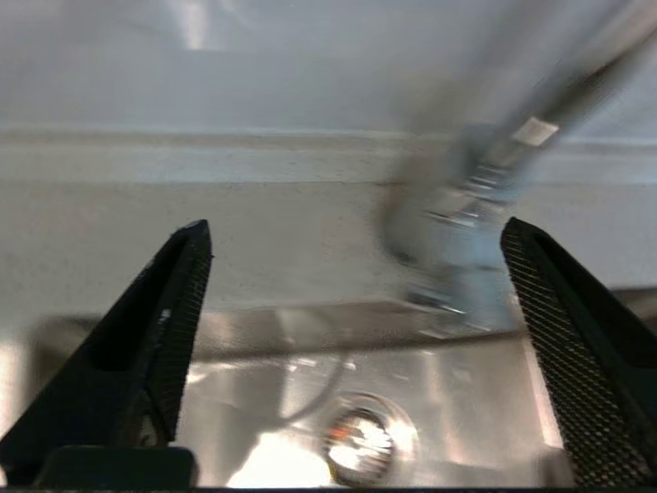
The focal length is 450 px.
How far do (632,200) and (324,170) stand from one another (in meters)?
0.290

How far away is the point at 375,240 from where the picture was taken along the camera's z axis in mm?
350

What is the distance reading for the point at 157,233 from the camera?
12.34 inches

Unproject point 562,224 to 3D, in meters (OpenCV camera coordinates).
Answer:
(0.201, -0.019, 0.390)

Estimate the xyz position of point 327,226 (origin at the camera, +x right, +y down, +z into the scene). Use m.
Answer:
(-0.001, -0.015, 0.348)

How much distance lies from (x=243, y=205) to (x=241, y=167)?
3.0cm

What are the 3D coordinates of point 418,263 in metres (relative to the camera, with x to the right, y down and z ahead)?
(0.066, 0.013, 0.337)

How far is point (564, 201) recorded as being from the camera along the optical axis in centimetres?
39.7

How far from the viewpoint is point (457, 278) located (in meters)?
0.333

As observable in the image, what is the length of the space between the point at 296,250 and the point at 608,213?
0.940ft

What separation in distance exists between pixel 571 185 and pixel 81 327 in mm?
405

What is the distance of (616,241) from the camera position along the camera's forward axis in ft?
1.310

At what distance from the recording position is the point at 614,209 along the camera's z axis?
0.409 metres

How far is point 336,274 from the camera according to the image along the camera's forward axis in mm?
334

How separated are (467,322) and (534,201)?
13.6 centimetres

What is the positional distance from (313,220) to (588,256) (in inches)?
9.43

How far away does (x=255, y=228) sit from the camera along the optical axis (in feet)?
1.082

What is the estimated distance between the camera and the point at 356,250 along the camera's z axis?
0.345 m
